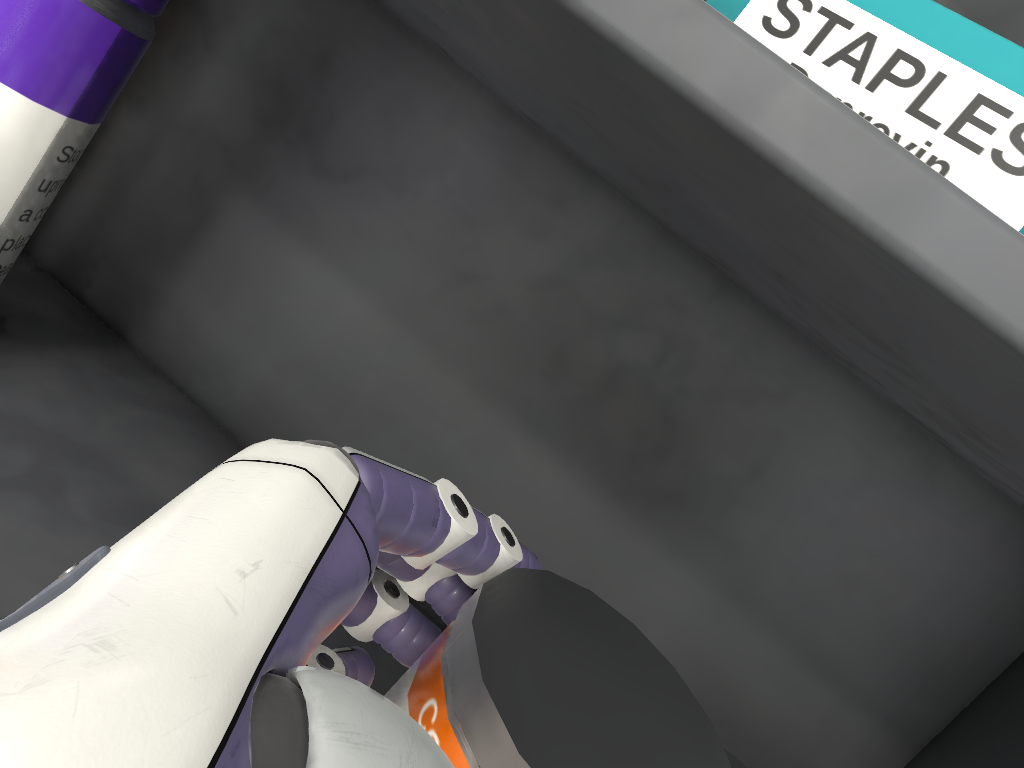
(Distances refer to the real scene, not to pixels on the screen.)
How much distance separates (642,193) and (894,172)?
0.175 metres

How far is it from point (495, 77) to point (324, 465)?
0.747ft

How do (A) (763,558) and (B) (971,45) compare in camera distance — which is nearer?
(B) (971,45)

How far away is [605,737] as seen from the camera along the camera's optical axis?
0.171 meters

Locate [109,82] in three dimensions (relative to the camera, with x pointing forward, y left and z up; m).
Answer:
(0.288, 0.150, 0.112)

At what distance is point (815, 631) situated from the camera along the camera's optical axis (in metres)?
0.364

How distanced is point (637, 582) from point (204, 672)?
31.8 centimetres

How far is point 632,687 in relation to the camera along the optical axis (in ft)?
0.638

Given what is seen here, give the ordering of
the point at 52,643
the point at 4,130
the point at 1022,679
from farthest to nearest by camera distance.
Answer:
the point at 1022,679
the point at 4,130
the point at 52,643

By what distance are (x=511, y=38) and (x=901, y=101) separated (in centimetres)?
10.2

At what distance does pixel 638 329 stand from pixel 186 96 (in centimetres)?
26.8

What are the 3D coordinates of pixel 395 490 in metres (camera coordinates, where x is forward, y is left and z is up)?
(0.155, 0.023, -0.021)

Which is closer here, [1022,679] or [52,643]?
[52,643]

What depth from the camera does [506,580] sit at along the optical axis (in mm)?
195

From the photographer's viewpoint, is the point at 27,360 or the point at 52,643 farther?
the point at 27,360

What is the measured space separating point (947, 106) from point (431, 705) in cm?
18.3

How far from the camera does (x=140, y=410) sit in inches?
14.87

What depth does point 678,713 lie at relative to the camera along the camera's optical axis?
19.9 cm

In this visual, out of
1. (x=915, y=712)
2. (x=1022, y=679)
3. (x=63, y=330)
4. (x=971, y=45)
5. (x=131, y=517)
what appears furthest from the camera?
(x=63, y=330)

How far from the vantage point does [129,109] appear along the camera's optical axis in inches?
16.43

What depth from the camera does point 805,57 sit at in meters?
0.197

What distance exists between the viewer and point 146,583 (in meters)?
0.092

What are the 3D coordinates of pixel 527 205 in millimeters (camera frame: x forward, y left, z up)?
(378, -8, 87)
